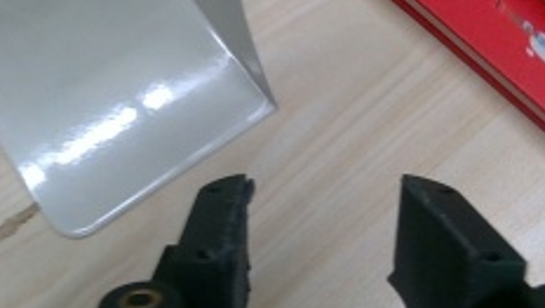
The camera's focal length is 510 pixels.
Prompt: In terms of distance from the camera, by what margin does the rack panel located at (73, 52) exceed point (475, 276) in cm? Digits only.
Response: 11.3

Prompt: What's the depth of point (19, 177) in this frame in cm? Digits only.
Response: 17.2

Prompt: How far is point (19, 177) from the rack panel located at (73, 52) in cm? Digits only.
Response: 4.9

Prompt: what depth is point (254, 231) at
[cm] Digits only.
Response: 16.9

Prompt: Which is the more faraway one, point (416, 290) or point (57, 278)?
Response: point (57, 278)

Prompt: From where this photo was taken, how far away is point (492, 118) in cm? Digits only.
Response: 18.6

